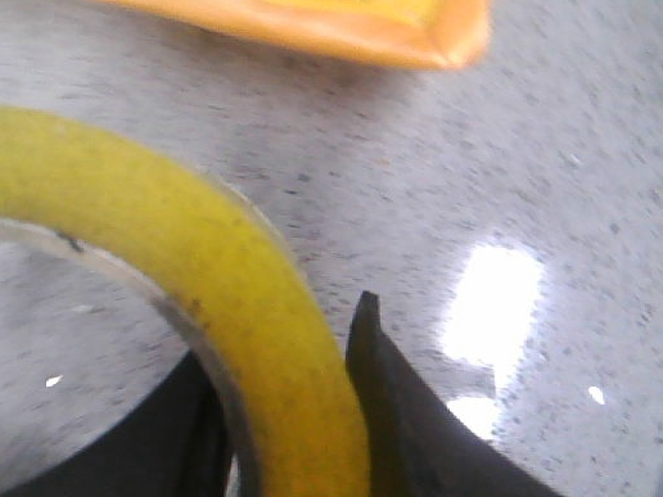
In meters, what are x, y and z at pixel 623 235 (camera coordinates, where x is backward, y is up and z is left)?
(-0.228, 0.005, -0.102)

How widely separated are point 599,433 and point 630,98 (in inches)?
4.66

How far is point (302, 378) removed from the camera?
91 millimetres

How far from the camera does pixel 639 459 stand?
0.224 meters

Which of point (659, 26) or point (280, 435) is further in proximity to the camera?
point (659, 26)

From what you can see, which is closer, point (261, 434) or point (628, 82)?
point (261, 434)

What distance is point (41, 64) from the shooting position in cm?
24.8

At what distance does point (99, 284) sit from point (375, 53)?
141 mm

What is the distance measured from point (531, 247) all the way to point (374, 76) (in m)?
0.085

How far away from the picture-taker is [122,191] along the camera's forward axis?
0.279ft

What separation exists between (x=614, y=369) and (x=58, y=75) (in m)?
0.236

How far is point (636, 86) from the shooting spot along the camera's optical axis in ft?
0.757

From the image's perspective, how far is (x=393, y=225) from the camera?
234mm

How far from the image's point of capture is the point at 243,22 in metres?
0.172

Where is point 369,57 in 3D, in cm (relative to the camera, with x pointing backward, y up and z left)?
(-16.9, 5.1, -1.0)

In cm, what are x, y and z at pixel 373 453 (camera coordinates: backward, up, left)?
(-9.5, -3.0, -0.6)

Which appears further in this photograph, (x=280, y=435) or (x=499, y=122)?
(x=499, y=122)

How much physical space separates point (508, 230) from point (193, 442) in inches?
6.89

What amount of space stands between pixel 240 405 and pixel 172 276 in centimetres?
2.1

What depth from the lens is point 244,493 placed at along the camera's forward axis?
9.3 cm

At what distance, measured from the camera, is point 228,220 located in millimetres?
89
